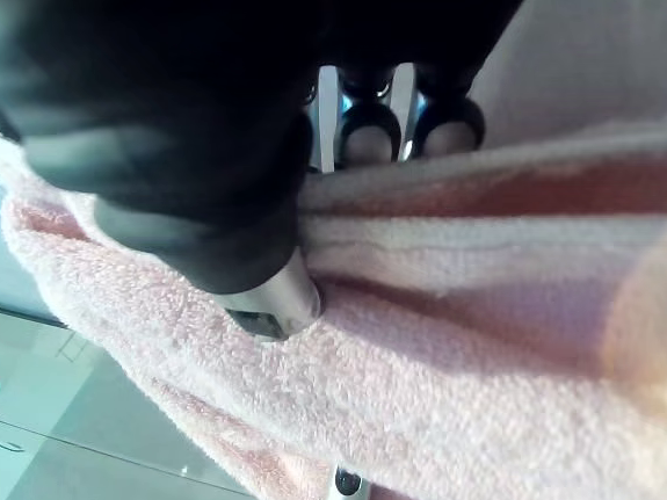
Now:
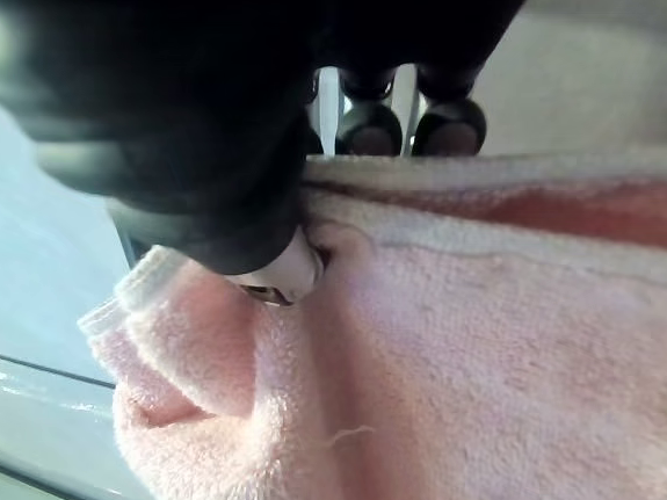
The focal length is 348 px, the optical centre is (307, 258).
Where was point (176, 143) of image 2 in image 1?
on the gripper
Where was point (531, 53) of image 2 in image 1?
out of view
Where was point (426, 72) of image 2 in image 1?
on the gripper
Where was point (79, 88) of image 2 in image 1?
on the gripper
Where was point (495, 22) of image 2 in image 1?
on the gripper
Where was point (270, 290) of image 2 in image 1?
on the gripper
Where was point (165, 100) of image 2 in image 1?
on the gripper
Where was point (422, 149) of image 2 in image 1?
on the gripper
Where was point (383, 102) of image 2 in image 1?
on the gripper
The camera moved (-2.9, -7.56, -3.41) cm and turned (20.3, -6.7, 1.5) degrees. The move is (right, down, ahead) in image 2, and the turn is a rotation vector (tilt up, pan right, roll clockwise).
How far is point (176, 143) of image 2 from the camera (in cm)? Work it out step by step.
Match in image 1: it moves with the camera, so can't triangulate
Depth by eye ≈ 4.7 cm
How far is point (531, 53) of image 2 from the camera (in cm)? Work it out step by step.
Match in image 1: out of view, so can't triangulate
Depth by eye ≈ 11.4 cm
